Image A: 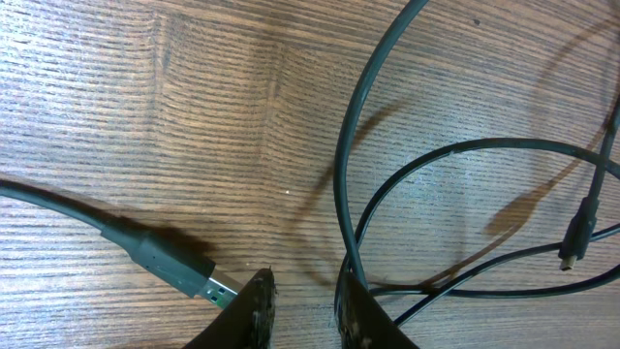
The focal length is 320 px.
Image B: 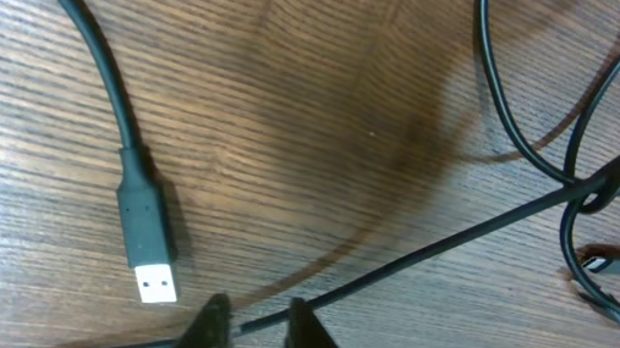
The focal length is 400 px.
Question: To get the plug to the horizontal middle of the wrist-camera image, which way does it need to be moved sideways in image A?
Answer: left

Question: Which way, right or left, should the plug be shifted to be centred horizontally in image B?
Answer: right

